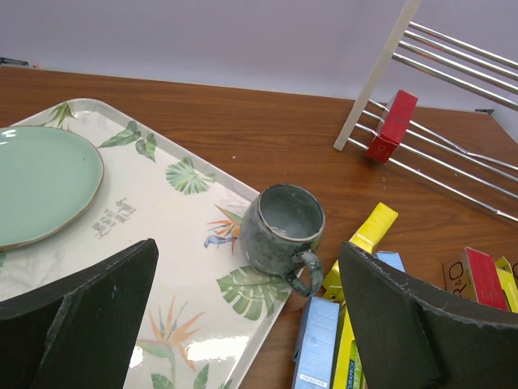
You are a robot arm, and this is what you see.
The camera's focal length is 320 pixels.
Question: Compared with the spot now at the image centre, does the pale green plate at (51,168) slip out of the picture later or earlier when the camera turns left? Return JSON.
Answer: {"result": "later"}

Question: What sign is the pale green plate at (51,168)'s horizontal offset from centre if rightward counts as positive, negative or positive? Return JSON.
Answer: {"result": "negative"}

